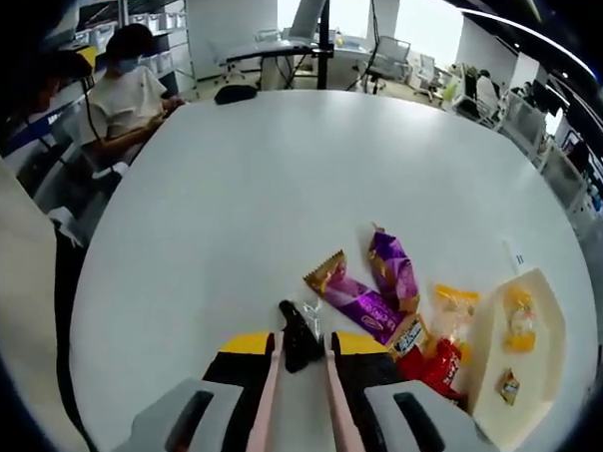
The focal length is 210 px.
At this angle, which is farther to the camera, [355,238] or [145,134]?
[145,134]

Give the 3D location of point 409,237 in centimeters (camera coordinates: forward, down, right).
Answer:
(19.1, 1.1, 10.8)

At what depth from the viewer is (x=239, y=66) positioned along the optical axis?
9.813ft

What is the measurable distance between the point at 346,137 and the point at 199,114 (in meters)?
0.314

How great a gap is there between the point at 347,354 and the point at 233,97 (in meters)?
0.497

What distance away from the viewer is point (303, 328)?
135 mm

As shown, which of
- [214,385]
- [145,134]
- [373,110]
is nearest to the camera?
[214,385]

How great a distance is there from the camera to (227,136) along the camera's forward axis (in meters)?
0.299

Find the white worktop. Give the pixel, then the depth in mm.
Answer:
[230, 198], 218 mm

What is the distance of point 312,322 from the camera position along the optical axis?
0.142 m

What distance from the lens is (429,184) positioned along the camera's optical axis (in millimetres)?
242

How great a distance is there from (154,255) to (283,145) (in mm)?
214

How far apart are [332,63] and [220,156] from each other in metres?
2.170

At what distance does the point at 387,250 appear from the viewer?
0.518 feet

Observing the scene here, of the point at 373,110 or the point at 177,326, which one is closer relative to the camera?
the point at 177,326

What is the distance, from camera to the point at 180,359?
0.394 feet

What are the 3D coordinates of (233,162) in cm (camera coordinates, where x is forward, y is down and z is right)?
(25.6, -8.3, -8.9)

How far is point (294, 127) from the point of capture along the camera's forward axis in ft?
1.025
